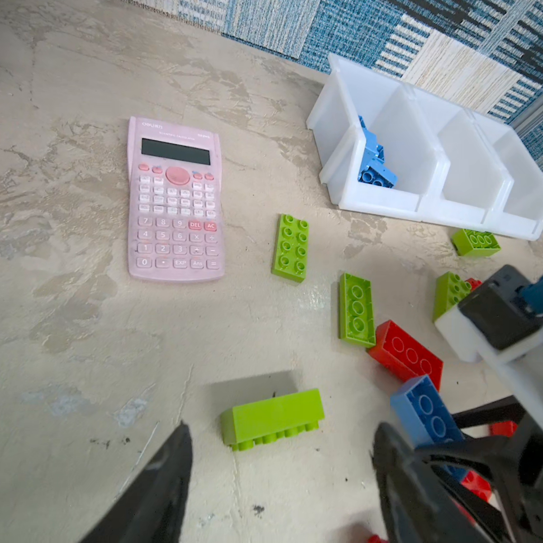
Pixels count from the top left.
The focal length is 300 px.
1. After turning the image a quarter turn counterclockwise, would the pink calculator sit below or above the blue lego seen at (x=415, y=402)?
Below.
2. The arm sets a ruler down so it separates the pink calculator from the red lego seen at (x=397, y=349). Which side of the ruler is the red lego seen at (x=397, y=349) on in the image, left or right?
Right.
3. If this photo were rotated 180 degrees, which side would the red lego seen at (x=397, y=349) be on, right or left?
Left.
